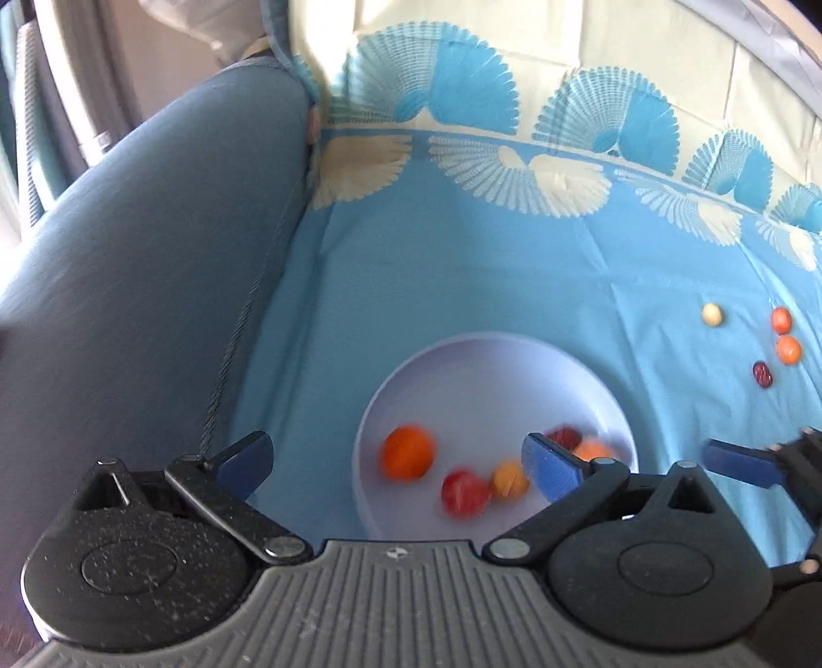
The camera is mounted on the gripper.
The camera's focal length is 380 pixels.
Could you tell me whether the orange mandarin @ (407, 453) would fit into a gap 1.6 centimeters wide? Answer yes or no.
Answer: No
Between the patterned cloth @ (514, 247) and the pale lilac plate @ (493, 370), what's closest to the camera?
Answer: The pale lilac plate
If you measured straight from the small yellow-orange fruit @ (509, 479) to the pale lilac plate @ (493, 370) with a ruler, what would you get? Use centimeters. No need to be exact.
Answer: Approx. 9 centimeters
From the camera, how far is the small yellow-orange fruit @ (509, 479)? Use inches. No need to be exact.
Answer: Approx. 9 inches
